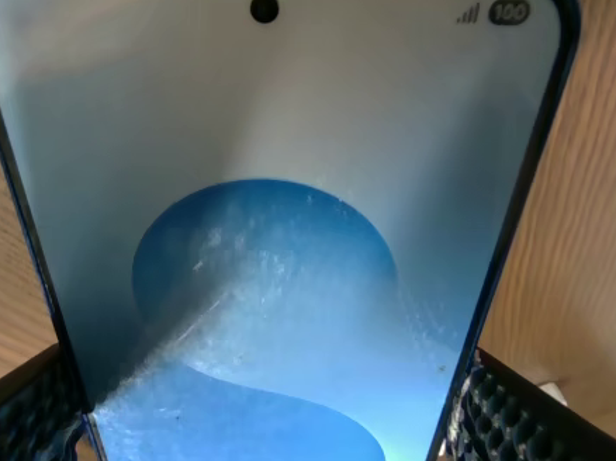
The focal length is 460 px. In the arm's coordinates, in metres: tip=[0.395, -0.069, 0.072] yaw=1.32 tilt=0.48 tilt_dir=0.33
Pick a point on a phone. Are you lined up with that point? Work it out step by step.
Phone: at (270, 120)
Where the gripper would land: (264, 372)
Offset right in the picture ~ 0.005 m
Offset up in the picture ~ 0.055 m
Picture right, in the arm's axes = (cos(yaw), sin(yaw)) = (cos(1.32), sin(1.32)) = (0.248, 0.969)
Picture up, in the arm's axes = (-sin(yaw), cos(yaw)) = (-0.969, 0.248)
Move = offset right * picture right + offset up * picture up = 0.005 * (0.248, 0.969) + 0.055 * (-0.969, 0.248) = (-0.052, 0.018) m
Goal = tip + move = (0.395, -0.069) + (-0.052, 0.018) = (0.343, -0.051) m
Length of the move = sqrt((-0.052)**2 + 0.018**2) = 0.055 m
Lined up (within 0.02 m)? 0.055 >= 0.02, so no
